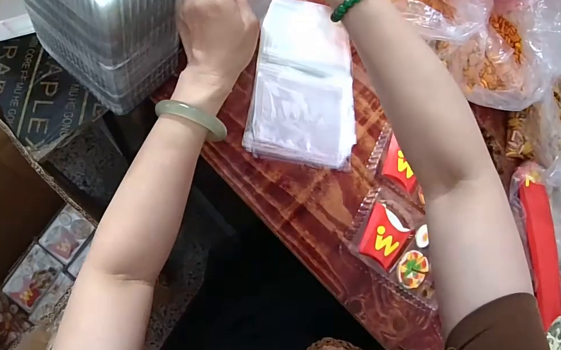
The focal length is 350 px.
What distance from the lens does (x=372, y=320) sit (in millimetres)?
475

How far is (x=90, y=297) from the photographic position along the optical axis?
0.810 ft

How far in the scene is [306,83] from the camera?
0.541 m

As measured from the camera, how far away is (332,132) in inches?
20.68

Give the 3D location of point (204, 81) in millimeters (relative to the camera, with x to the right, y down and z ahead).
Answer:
(-68, -85, 305)

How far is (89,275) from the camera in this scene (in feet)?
0.880

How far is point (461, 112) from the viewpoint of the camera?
0.247 meters

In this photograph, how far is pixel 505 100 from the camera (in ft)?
1.733

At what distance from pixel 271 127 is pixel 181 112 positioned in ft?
0.696

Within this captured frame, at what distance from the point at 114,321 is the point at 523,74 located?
70.0 centimetres

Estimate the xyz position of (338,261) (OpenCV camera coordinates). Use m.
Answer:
(0.084, 0.123, 0.485)

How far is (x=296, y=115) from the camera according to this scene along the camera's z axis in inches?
20.57

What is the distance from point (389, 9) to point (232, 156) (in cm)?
30.2

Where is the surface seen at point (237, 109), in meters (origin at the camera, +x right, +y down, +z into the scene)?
(-0.061, -0.094, 0.498)

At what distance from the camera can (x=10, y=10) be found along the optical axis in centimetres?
40.9
